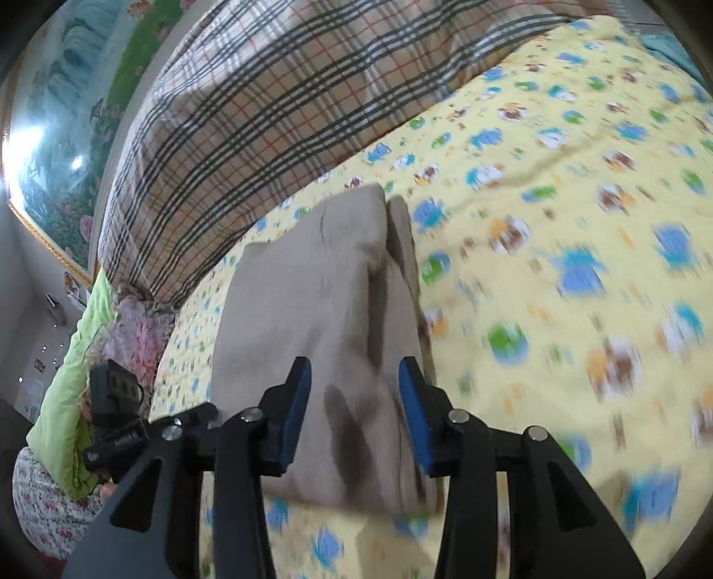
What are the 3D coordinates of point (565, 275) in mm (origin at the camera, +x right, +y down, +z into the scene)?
(123, -10, 124)

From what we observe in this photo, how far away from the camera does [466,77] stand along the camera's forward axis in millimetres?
262

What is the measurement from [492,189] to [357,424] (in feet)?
0.64

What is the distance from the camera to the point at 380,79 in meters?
0.29

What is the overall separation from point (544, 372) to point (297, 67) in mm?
419

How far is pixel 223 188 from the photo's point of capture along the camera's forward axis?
42.1cm

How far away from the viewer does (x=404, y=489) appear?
111mm

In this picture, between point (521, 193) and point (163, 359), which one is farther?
point (163, 359)

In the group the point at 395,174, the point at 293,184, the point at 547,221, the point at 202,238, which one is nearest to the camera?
the point at 547,221

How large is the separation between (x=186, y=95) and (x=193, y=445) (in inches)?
18.42

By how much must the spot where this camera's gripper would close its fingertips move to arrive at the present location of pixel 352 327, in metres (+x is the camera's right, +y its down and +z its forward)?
(-0.002, -0.017, 0.028)

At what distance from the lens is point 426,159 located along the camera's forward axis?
266 millimetres

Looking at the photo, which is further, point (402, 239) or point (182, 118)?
point (182, 118)

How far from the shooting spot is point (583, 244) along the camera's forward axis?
121 millimetres

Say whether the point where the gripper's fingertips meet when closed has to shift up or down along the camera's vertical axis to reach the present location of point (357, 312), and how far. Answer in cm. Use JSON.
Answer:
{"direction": "up", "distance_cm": 2.5}

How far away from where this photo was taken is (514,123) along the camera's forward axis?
0.19m

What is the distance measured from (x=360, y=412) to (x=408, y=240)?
0.14 m

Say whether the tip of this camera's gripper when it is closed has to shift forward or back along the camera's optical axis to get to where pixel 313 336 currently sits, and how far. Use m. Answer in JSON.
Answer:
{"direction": "forward", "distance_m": 0.043}

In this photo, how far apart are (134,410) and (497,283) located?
0.33 metres

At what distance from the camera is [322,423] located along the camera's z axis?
0.449 ft

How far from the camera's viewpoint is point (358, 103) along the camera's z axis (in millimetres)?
315

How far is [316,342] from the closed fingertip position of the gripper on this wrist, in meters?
0.05

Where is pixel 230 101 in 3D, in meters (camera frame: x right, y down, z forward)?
(-0.183, -0.285, 0.303)

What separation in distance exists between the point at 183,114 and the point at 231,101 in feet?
0.31

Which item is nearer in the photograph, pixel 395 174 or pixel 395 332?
pixel 395 332

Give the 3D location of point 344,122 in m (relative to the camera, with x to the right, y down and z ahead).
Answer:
(-0.013, -0.244, 0.338)

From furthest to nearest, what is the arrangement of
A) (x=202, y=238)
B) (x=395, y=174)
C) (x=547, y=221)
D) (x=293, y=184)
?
(x=202, y=238), (x=293, y=184), (x=395, y=174), (x=547, y=221)
